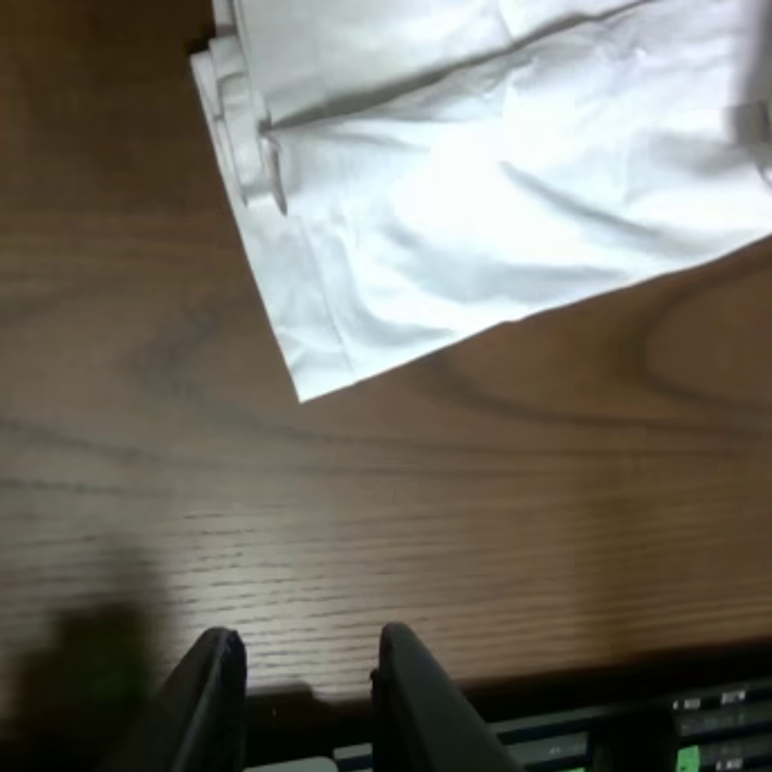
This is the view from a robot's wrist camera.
Q: left or right of the gripper, the white cloth at (499, 155)? Use a full sentence.
A: Relative to my fingers, the white cloth at (499, 155) is on my right.
Q: Find the depth of the white cloth at (499, 155). Use a full sentence.
A: The white cloth at (499, 155) sits 0.27 m from the camera.
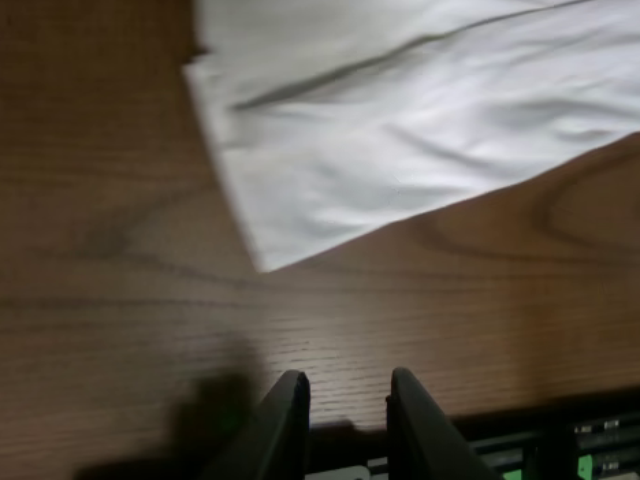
Q: left or right of the gripper, the white cloth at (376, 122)? Use a full sentence.
A: Relative to my fingers, the white cloth is on my right.
Q: Find the depth of the white cloth. Use a full sentence.
A: The white cloth sits 0.28 m from the camera.
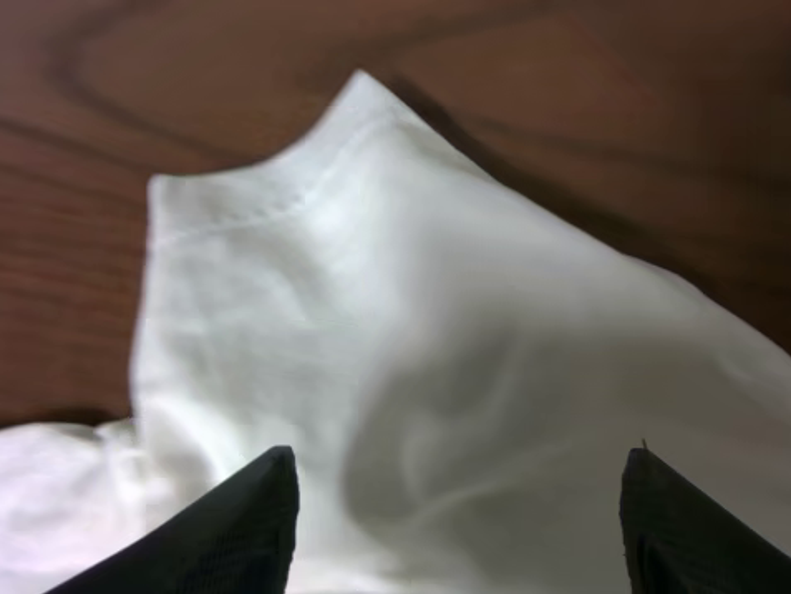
Q: left or right of the gripper, the white garment at (395, 329)? Use a full sentence.
A: Relative to my fingers, the white garment at (395, 329) is on my left.
Q: Find the depth of the white garment at (395, 329). Use a full sentence.
A: The white garment at (395, 329) sits 0.14 m from the camera.
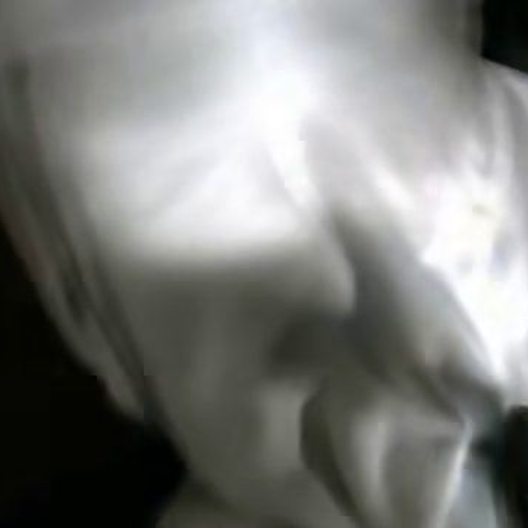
Q: left or right of the gripper, the white garment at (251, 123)? Use a full sentence.
A: Relative to my fingers, the white garment is on my left.
Q: Find the depth of the white garment. Use a full sentence.
A: The white garment sits 0.09 m from the camera.
